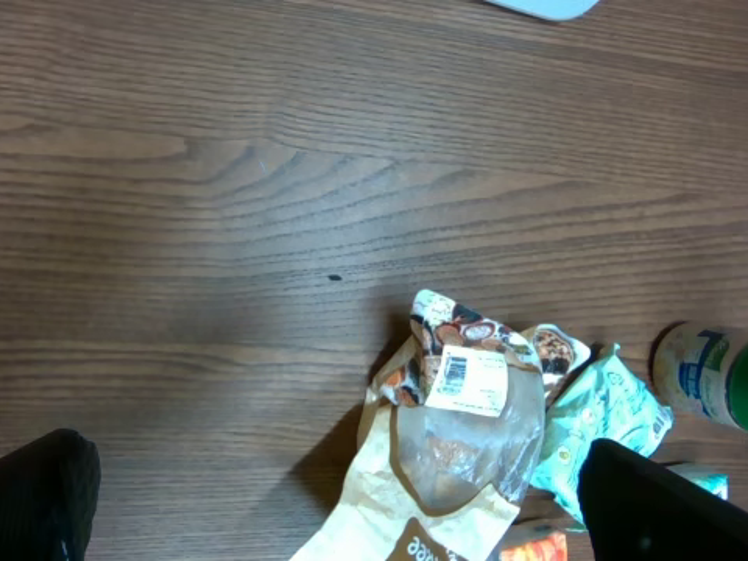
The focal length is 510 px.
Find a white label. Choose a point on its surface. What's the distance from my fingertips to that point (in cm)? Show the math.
Where the fingertips would meet: at (330, 460), depth ≈ 9.5 cm
White label: at (468, 379), depth ≈ 29.1 cm
Ahead = object depth − fingertip depth = 29.1 − 9.5 = 19.6 cm
Right of the fingertips ≈ 7.7 cm
Down from the fingertips ≈ 2.2 cm
Straight-line distance = √(ahead² + right² + down²) = √(19.6² + 7.7² + 2.2²) = 21.2 cm
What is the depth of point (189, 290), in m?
0.31
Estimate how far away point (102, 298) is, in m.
0.29
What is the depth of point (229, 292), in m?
0.31
